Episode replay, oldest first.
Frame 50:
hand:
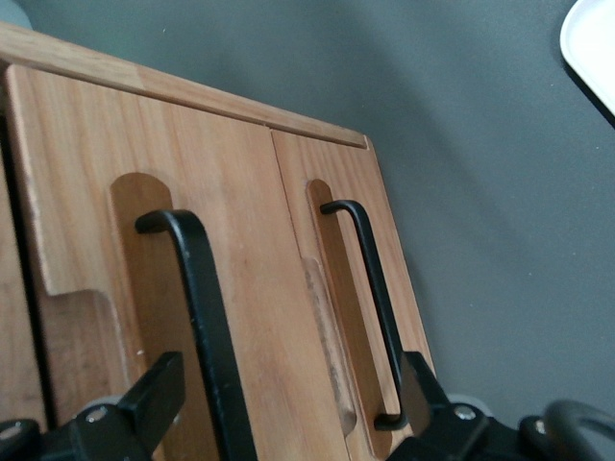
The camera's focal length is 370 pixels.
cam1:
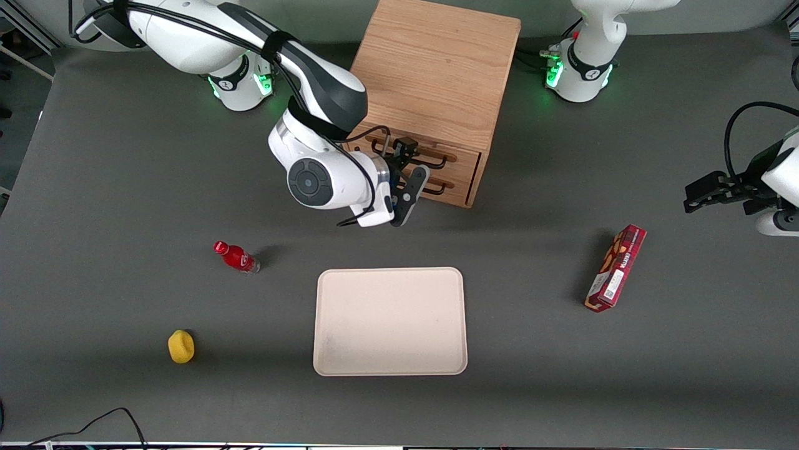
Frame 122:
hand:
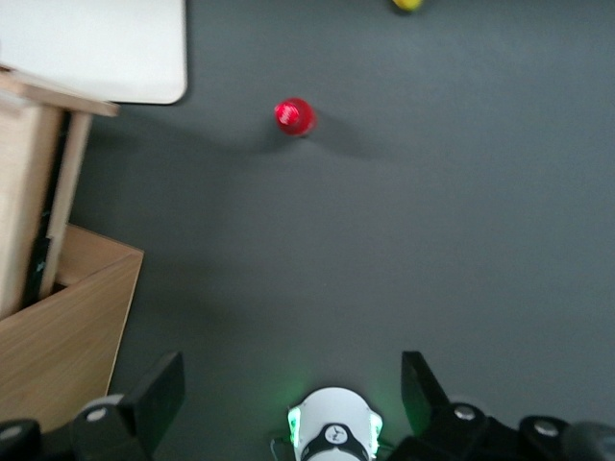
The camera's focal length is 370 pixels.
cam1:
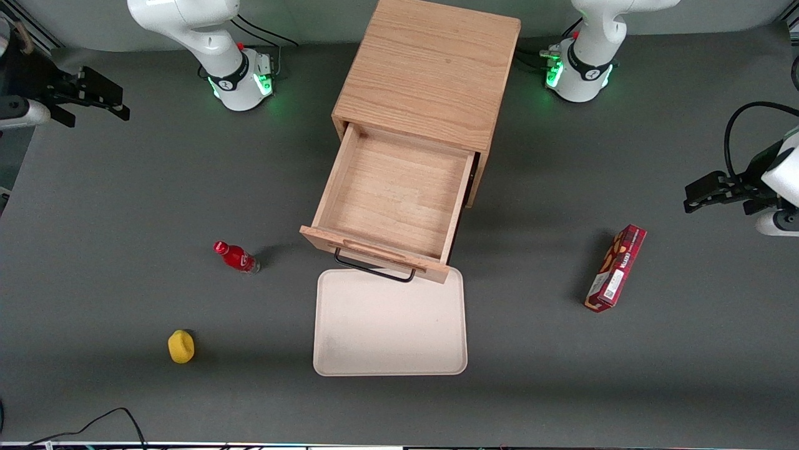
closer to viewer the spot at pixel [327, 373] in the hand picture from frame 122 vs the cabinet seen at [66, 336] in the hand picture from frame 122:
the cabinet seen at [66, 336] in the hand picture from frame 122
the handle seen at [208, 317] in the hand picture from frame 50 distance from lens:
141 millimeters
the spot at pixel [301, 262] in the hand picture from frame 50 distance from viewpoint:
247 millimeters
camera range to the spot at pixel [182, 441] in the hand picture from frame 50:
146 millimeters
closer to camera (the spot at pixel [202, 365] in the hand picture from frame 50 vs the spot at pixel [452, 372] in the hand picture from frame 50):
the spot at pixel [202, 365] in the hand picture from frame 50
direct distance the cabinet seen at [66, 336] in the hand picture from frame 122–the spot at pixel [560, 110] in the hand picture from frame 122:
824 millimeters
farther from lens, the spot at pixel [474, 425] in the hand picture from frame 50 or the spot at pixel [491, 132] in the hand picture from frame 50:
the spot at pixel [491, 132] in the hand picture from frame 50
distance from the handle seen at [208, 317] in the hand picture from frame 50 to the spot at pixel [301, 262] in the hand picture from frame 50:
111 millimeters
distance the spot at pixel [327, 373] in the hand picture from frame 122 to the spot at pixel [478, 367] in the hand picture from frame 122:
286 millimeters
